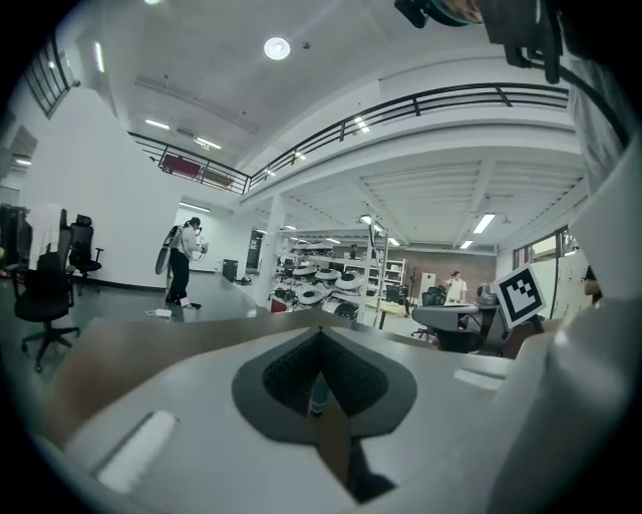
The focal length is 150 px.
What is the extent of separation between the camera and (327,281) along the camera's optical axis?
6.904ft

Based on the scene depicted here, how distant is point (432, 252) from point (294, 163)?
541.2 cm

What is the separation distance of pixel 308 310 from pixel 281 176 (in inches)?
107.60

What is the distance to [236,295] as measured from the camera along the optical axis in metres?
3.31

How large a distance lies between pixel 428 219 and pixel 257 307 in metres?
4.56

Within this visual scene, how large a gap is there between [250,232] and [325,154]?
4.83 metres

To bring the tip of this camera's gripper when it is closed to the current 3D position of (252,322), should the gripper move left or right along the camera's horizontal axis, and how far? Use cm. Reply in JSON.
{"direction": "left", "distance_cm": 32.5}

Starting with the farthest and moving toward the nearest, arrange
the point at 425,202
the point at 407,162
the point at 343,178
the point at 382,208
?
the point at 382,208, the point at 425,202, the point at 343,178, the point at 407,162

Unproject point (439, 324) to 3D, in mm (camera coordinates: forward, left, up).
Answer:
(169, -167, -98)

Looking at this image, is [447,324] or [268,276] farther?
[268,276]

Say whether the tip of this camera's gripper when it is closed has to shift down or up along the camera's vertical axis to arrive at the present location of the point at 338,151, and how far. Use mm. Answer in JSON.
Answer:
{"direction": "up", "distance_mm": 1487}

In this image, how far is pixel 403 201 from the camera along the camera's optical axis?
2.86 m

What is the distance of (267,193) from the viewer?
327.2 cm

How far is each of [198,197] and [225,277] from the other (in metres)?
2.99

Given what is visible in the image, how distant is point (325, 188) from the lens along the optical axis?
117.82 inches

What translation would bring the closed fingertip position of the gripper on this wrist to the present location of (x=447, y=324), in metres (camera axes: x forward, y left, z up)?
(0.051, -0.168, -0.043)

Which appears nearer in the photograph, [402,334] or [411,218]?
[402,334]

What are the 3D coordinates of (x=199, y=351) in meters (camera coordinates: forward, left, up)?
(0.333, 0.360, -0.290)

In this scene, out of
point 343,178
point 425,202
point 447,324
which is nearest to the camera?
point 447,324

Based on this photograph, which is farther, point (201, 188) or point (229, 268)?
point (229, 268)

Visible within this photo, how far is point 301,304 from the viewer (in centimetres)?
220.9

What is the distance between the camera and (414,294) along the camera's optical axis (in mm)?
5038

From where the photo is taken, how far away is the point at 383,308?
2.41 metres

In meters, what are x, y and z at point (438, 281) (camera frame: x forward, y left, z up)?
(4.575, -4.239, -0.961)

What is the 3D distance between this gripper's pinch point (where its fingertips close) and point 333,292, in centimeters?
172.6

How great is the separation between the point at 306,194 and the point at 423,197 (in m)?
2.52

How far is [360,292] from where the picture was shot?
1.77m
